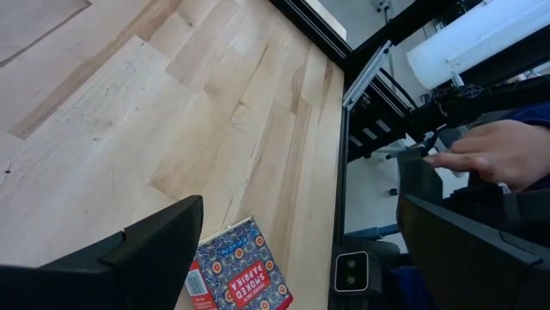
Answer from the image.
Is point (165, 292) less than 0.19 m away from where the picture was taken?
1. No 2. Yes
2
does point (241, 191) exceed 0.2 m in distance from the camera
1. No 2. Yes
2
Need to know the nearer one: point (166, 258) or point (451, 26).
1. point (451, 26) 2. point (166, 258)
2
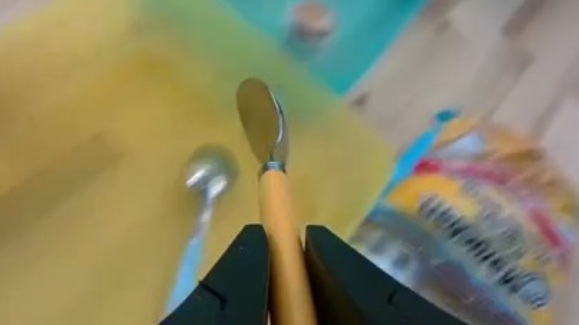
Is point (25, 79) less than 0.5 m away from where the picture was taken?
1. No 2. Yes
2
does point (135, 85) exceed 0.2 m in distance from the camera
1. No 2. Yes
2
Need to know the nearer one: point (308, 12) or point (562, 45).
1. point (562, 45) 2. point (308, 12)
2
